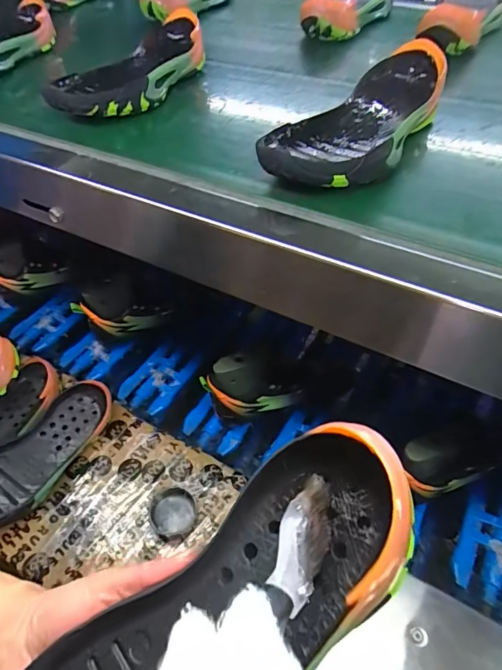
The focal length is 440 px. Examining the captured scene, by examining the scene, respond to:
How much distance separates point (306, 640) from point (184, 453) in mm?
454

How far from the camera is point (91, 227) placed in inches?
18.46

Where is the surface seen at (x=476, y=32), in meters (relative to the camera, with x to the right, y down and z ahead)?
(0.292, -0.391, 0.563)

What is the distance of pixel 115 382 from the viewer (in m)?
0.776

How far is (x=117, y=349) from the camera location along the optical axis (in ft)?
2.630

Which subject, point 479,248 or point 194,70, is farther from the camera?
point 194,70

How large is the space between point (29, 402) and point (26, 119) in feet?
1.325

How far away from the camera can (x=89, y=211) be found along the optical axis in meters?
0.453

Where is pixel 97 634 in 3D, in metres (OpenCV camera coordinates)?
(-0.081, 0.158, 0.229)

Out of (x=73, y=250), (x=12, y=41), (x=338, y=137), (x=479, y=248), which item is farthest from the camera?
(x=73, y=250)

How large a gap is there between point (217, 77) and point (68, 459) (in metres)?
0.568

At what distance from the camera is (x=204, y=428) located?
2.246 feet

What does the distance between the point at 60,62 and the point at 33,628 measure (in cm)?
77.2

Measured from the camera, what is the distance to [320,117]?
0.420 metres

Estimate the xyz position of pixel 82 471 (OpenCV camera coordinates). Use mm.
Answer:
(-242, 195, 625)

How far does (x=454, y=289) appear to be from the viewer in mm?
295

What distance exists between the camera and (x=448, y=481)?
0.561m

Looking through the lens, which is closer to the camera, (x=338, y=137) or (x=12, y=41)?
(x=338, y=137)

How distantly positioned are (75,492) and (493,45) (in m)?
0.846

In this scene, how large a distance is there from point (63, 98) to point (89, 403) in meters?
0.404

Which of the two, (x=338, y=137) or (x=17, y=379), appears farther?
(x=17, y=379)

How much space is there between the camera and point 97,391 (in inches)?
25.88

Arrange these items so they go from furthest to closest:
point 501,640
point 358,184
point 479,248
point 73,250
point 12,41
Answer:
point 73,250
point 12,41
point 501,640
point 358,184
point 479,248
